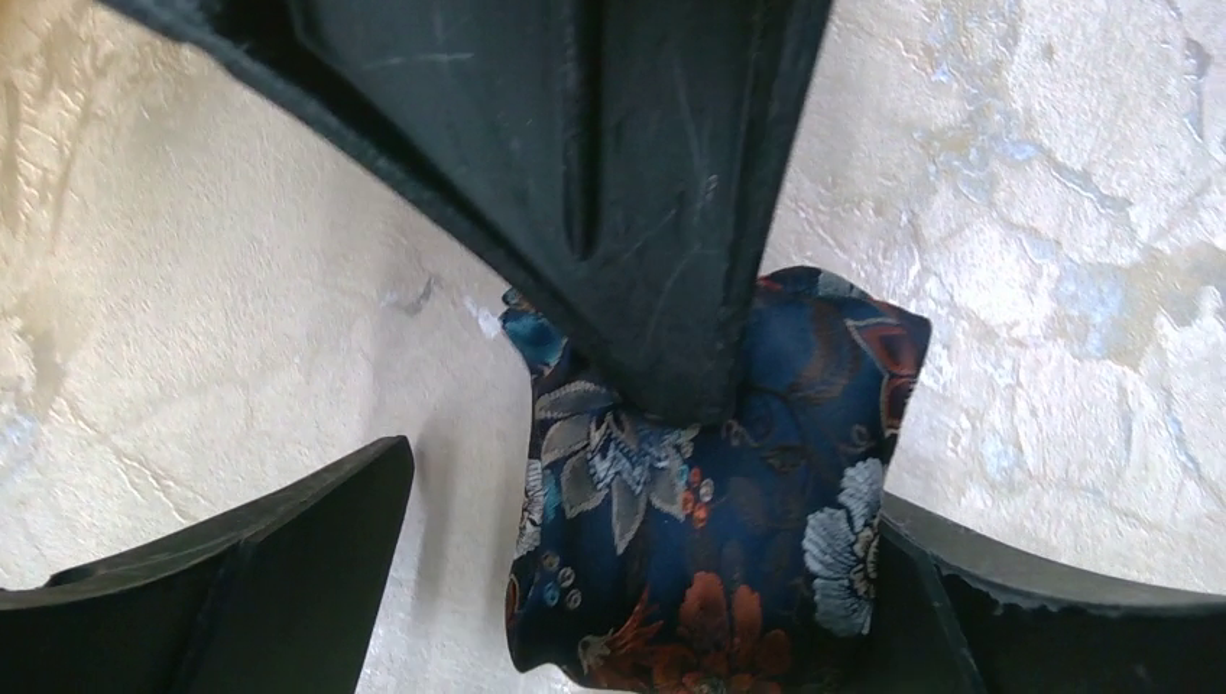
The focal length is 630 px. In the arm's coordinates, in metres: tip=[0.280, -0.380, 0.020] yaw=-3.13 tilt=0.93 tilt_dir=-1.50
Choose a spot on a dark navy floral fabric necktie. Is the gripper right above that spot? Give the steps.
Dark navy floral fabric necktie: at (696, 564)
Spot straight below the gripper: (590, 452)
Offset right in the picture ≈ 0.022 m
Offset up in the picture ≈ -0.013 m
Picture right, in the arm's axes = (cos(yaw), sin(yaw)) = (cos(-3.13), sin(-3.13)) = (-1.000, -0.012)
Picture up, in the arm's axes = (-sin(yaw), cos(yaw)) = (0.012, -1.000)
Move = offset right * picture right + offset up * picture up = 0.022 * (-1.000, -0.012) + (-0.013) * (0.012, -1.000) = (-0.022, 0.013) m
Goal = tip + move = (0.280, -0.380) + (-0.022, 0.013) = (0.258, -0.367) m
Distance to move = sqrt((-0.022)^2 + 0.013^2) = 0.026 m
Lined up (within 0.02 m)? 0.026 >= 0.02, so no
